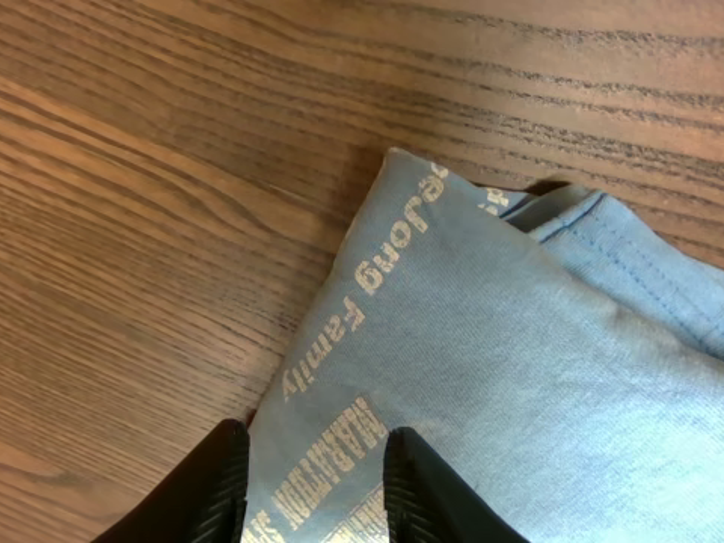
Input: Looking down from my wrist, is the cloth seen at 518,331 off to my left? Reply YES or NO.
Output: NO
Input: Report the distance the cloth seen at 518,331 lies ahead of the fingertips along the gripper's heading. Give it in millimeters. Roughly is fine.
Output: 53 millimetres
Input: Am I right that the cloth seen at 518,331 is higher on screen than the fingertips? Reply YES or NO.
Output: YES
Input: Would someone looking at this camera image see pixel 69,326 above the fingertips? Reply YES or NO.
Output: YES
